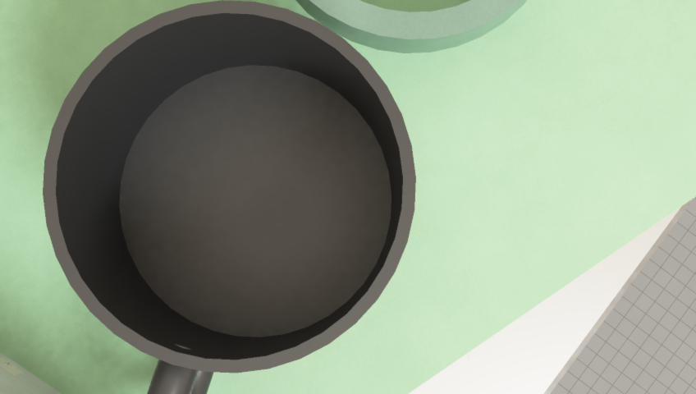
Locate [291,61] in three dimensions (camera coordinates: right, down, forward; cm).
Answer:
(-1.6, -3.8, 35.0)

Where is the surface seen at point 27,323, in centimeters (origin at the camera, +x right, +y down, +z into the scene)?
(-9.5, 3.7, 36.7)

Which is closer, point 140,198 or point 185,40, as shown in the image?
point 185,40

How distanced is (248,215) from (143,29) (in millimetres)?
90

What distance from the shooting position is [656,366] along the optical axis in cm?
101.9

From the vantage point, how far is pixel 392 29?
1.137 feet

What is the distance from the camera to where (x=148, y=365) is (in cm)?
36.6

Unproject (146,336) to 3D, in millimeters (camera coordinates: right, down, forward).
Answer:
(-47, 32, 288)

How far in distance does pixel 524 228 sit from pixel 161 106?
0.113m

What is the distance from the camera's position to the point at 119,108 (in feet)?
1.072

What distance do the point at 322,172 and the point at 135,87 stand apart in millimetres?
66

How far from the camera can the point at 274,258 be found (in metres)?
0.364

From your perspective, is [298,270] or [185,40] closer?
[185,40]

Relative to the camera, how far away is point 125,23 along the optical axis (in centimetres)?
37.1

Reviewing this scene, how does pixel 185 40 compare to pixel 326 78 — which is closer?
pixel 185 40

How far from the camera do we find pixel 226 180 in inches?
14.36

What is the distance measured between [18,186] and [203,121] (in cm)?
5.9

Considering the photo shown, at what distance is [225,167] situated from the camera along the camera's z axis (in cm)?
36.5

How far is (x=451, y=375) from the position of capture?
368 millimetres

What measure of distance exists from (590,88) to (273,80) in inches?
3.71

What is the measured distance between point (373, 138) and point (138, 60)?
8.6 cm
